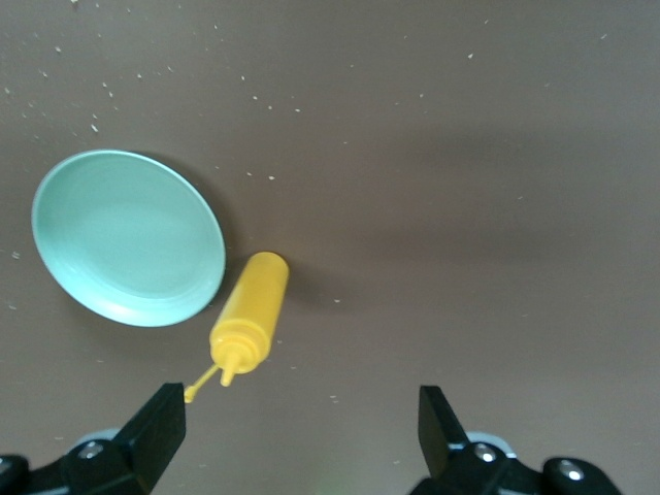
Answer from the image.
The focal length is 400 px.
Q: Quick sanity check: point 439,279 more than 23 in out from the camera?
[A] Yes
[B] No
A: [B]
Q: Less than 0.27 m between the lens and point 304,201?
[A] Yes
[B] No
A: [B]
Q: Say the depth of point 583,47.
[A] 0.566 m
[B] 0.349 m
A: [B]
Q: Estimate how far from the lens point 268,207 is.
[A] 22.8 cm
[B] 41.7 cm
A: [B]
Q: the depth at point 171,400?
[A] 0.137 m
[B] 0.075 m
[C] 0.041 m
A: [A]
